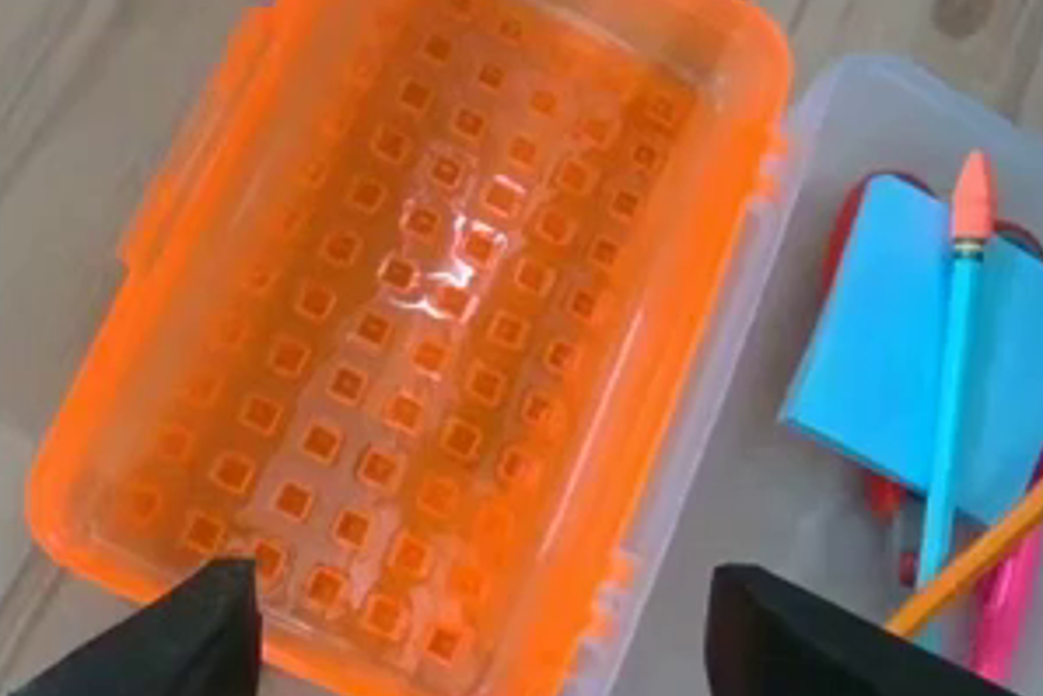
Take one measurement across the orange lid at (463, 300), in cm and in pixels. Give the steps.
Actual size ≈ 14.4 cm
Endpoints: (164, 166), (675, 395)
Size in the image = √((675 − 164)² + (395 − 166)²) = 560 px
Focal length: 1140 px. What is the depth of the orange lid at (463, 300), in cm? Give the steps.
Depth = focal length × actual size / size in the image = 1140 × 14.4 / 560 = 29.3 cm
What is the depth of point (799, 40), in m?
0.359
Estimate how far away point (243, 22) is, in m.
0.294
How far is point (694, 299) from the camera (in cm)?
30.5
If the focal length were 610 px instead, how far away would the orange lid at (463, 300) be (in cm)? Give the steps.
Depth = focal length × actual size / size in the image = 610 × 14.4 / 560 = 15.7 cm
